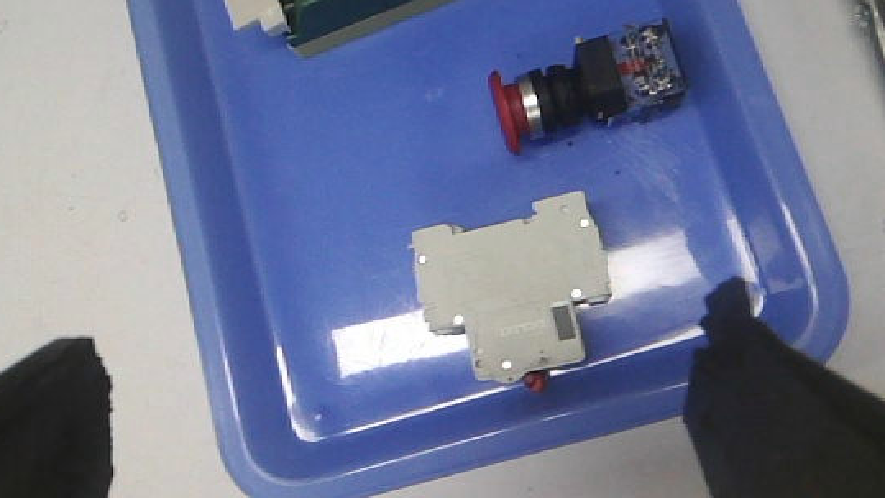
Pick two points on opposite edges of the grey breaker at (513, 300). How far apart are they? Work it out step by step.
True span: about 7.4 cm
Opposite edges: (426, 322), (608, 278)
Span in the image = sqrt((608 - 426)^2 + (322 - 278)^2) = 187 px
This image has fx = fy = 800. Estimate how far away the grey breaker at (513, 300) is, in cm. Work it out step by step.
Depth = focal length * true span / span in the image = 800 * 7.4 / 187 = 31.7 cm
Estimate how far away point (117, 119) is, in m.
0.425
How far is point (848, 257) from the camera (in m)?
0.331
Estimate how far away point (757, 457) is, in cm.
8.7
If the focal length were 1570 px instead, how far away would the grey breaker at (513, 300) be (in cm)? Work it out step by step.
Depth = focal length * true span / span in the image = 1570 * 7.4 / 187 = 62.1 cm
